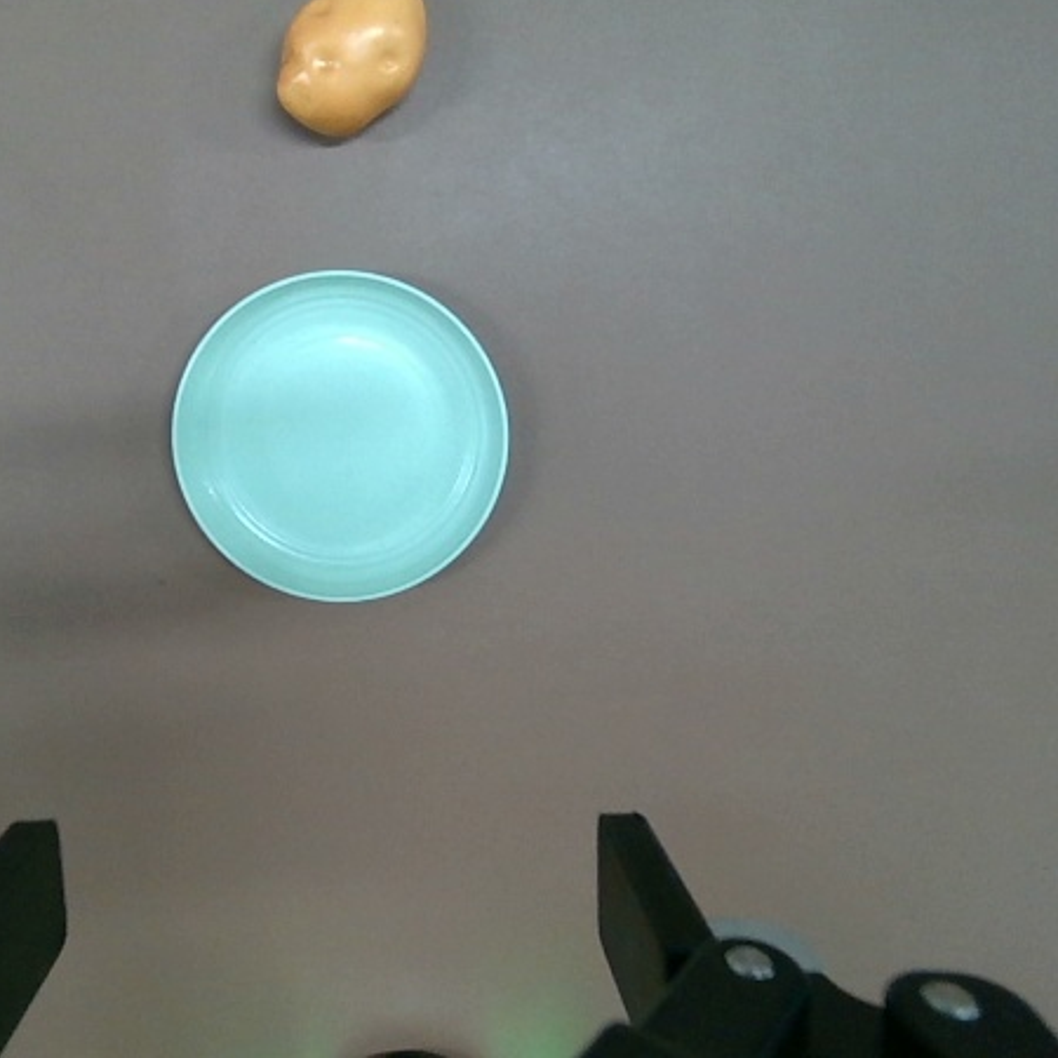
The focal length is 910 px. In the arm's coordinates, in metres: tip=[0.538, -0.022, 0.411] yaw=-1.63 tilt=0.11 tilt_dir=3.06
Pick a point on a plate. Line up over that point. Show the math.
Plate: at (339, 436)
Where the gripper would land: (383, 425)
Gap right in the image ≈ -0.027 m
Gap up in the image ≈ -0.007 m
Image right, in the arm's axes = (cos(yaw), sin(yaw)) = (cos(-1.63), sin(-1.63)) = (-0.059, -0.998)
Image up, in the arm's axes = (-sin(yaw), cos(yaw)) = (0.998, -0.059)
Move = gap right × image right + gap up × image up = -0.027 × (-0.059, -0.998) + (-0.007) × (0.998, -0.059) = (-0.005, 0.027) m
Target = tip + move = (0.538, -0.022) + (-0.005, 0.027) = (0.533, 0.005) m
Distance to move = √((-0.005)² + 0.027²) = 0.027 m
Already lined up (within 0.02 m)? 0.027 ≥ 0.02, so no
